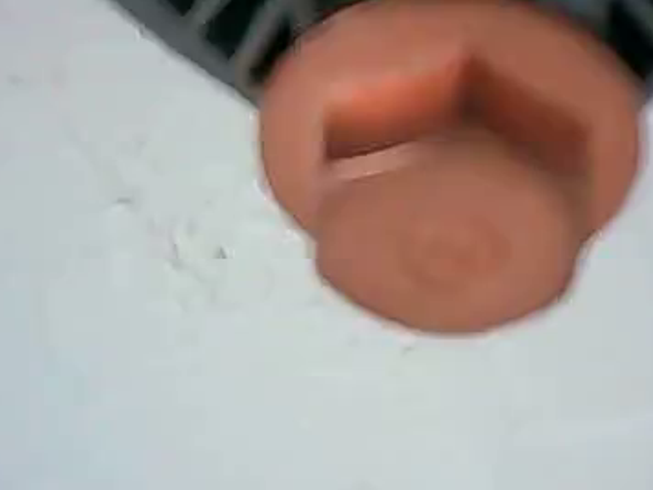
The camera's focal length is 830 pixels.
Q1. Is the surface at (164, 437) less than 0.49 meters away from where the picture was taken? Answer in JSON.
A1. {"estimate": true}

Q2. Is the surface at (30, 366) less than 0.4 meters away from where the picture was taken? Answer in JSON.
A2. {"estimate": true}

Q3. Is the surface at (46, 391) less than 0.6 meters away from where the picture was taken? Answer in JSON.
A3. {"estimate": true}

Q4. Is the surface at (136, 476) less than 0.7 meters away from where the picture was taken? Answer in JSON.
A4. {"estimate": true}

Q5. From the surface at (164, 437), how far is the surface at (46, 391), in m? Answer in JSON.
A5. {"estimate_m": 0.044}

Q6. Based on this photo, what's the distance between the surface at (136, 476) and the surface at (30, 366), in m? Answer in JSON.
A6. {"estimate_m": 0.053}

